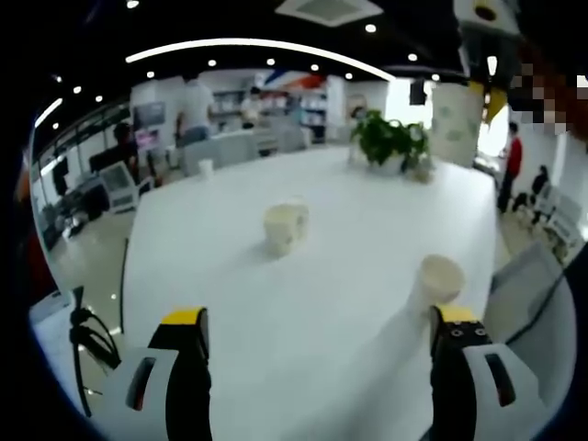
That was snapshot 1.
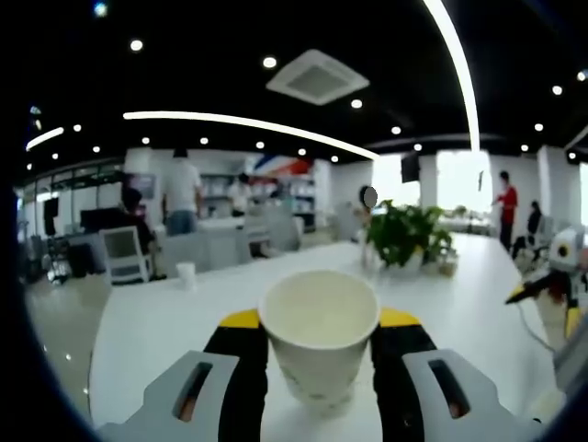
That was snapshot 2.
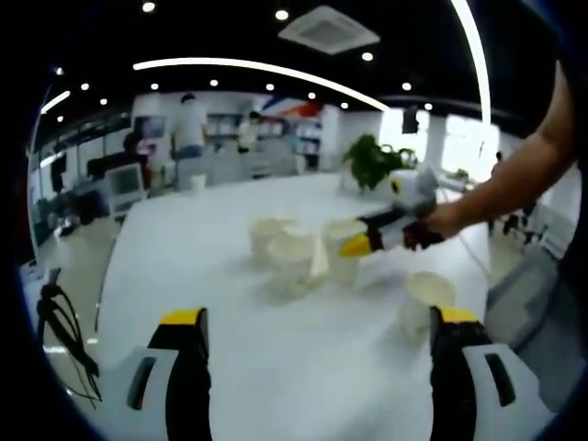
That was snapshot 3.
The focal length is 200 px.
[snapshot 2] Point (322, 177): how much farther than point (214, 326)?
Point (322, 177) sits 5.679 metres further back.

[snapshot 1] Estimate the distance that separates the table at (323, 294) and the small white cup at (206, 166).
Around 0.789 metres.

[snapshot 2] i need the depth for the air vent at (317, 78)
I'd estimate 1.746 metres.

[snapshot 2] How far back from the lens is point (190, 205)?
It's roughly 1.854 metres from the lens.

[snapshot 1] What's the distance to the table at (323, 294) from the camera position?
Its depth is about 0.309 metres.

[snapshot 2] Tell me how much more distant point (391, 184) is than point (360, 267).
Around 4.440 metres, I think.

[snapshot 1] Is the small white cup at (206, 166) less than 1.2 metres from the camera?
Yes

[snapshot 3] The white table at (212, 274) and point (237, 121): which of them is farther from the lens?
Probably point (237, 121).

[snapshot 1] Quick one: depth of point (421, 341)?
It's 0.221 metres away.

